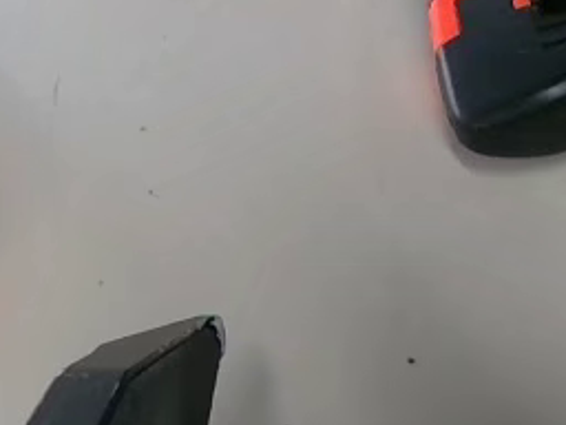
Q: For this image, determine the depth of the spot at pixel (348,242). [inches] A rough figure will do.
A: Around 5 in.
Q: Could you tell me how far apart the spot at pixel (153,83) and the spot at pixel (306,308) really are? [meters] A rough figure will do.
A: About 0.07 m.
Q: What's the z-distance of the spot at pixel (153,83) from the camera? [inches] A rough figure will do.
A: It's roughly 7 in from the lens.
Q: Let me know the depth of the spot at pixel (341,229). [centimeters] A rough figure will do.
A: 14 cm.
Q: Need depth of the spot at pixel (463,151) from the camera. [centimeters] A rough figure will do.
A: That's 14 cm.
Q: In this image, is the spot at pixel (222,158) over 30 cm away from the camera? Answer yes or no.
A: No
